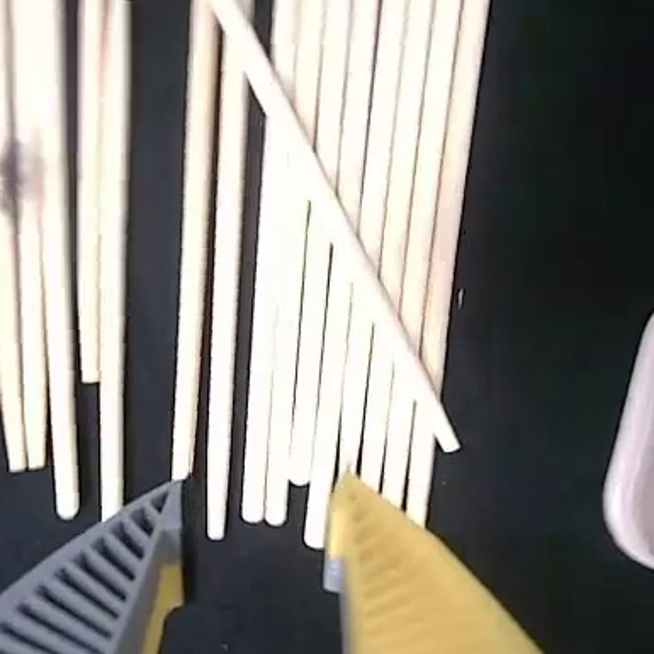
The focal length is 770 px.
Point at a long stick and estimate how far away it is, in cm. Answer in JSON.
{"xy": [235, 90], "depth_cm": 17.8}
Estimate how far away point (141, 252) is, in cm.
18.8
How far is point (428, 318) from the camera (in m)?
0.18
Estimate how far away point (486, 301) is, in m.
0.18
